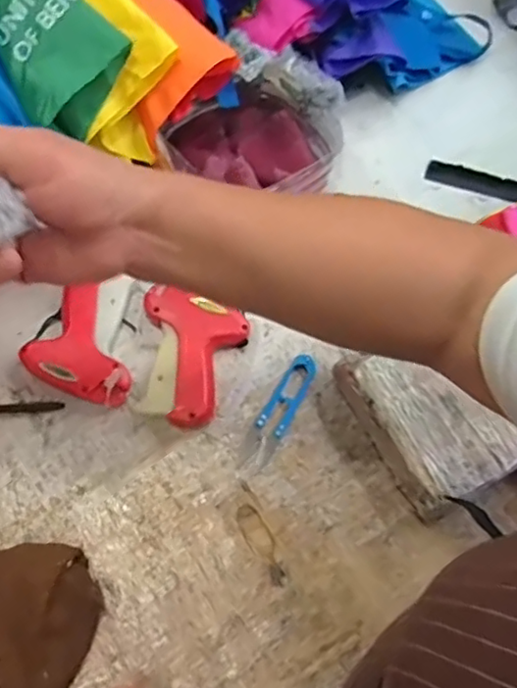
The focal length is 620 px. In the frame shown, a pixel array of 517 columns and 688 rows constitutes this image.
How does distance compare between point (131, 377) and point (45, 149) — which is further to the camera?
point (131, 377)

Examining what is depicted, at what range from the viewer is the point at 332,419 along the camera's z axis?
56.7cm

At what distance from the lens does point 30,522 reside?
50.0 centimetres

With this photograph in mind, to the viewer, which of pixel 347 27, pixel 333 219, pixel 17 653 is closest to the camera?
pixel 333 219

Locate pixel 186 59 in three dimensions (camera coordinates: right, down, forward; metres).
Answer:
(-0.065, -0.258, 0.541)

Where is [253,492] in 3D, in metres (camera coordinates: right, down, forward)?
(-0.005, 0.123, 0.532)

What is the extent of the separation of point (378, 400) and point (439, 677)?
223 mm

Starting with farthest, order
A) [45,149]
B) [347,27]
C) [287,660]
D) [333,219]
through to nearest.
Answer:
[347,27], [287,660], [333,219], [45,149]

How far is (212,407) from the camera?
53.5cm

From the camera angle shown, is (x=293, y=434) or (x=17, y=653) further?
(x=293, y=434)

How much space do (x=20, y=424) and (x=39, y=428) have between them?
1.7cm

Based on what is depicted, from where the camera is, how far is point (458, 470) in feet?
1.667

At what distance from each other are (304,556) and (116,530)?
0.152 meters

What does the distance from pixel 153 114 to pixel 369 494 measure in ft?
1.259

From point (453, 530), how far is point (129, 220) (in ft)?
1.270

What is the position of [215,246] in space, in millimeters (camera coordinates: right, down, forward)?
(-22, -50, 315)

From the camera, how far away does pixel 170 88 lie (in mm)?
543

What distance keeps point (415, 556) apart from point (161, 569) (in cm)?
20.2

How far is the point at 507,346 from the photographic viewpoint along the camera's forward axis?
0.981 feet

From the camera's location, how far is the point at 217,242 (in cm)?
31.4

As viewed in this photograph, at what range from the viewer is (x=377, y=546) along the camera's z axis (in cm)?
52.5

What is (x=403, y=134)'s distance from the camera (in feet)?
2.291
